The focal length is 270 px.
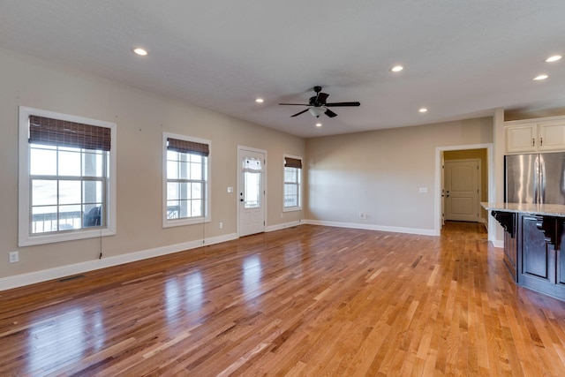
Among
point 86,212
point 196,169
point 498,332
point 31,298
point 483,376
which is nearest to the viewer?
point 483,376

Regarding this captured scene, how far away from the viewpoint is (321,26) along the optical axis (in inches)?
104

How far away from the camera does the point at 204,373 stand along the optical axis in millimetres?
1754

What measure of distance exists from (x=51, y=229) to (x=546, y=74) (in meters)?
7.02

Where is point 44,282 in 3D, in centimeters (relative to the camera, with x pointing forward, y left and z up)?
(340, 300, -118)

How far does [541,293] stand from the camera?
121 inches

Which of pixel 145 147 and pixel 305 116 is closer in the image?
pixel 145 147

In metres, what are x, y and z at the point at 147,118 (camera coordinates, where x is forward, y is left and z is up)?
(4.54, 2.27, 1.18)

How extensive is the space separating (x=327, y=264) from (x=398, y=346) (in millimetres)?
2131

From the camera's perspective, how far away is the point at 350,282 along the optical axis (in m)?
3.43

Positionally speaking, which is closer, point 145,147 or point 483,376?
point 483,376

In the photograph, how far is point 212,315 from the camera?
8.35 feet

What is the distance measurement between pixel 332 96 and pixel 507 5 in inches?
101

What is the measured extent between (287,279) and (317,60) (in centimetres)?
281

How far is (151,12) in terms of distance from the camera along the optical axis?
8.06 feet

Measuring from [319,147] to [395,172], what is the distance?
7.90 ft

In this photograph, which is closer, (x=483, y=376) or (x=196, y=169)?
(x=483, y=376)

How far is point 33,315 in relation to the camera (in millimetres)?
2543

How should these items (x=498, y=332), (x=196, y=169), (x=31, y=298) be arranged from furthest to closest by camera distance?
(x=196, y=169) > (x=31, y=298) > (x=498, y=332)

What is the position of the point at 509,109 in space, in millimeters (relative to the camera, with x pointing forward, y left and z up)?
(5359, -4520, 1562)

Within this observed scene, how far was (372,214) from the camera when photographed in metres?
7.47

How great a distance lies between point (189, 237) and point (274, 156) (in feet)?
10.7

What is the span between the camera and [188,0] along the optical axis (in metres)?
2.29
